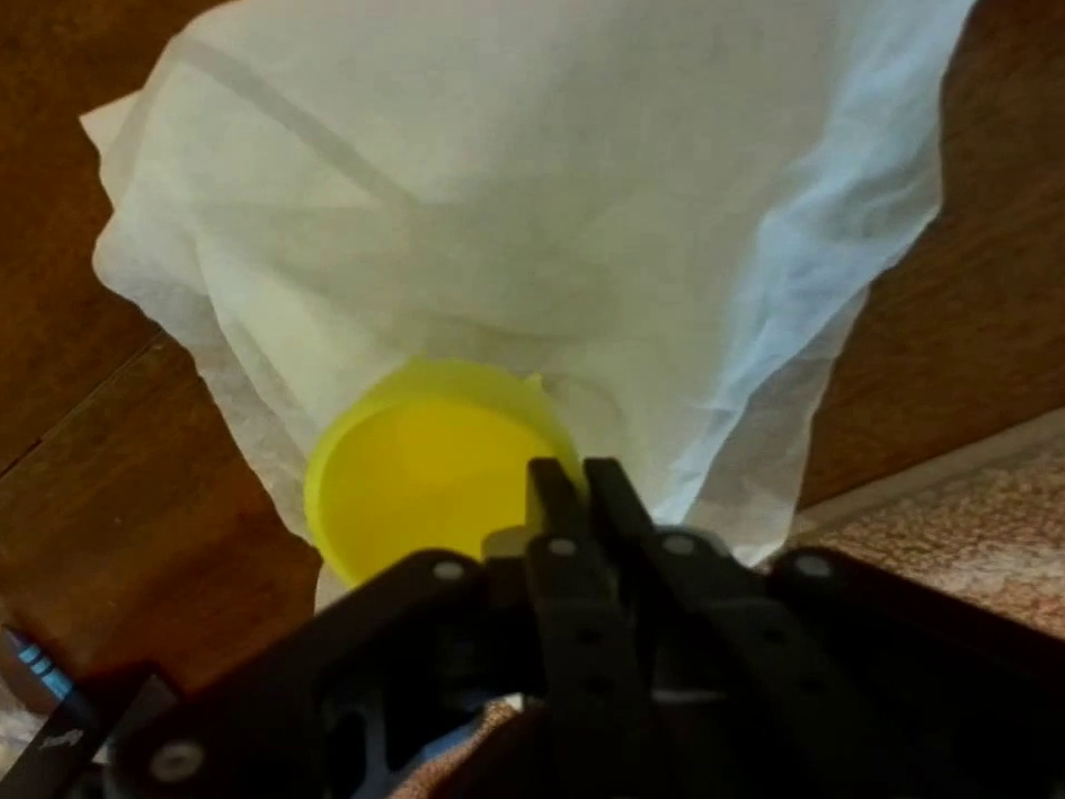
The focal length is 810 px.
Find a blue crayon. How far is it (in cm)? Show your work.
Position in the image: (34, 658)
Edge pixels: (3, 626), (68, 694)
Apparent size = sqrt((68 - 3)**2 + (694 - 626)**2) = 94 px
True size ~ 4.0 cm
Depth = focal length * true size / apparent size = 810 * 4.0 / 94 = 34.5 cm
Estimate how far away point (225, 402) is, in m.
0.24
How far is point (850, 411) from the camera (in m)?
0.20
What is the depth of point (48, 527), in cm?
29.9
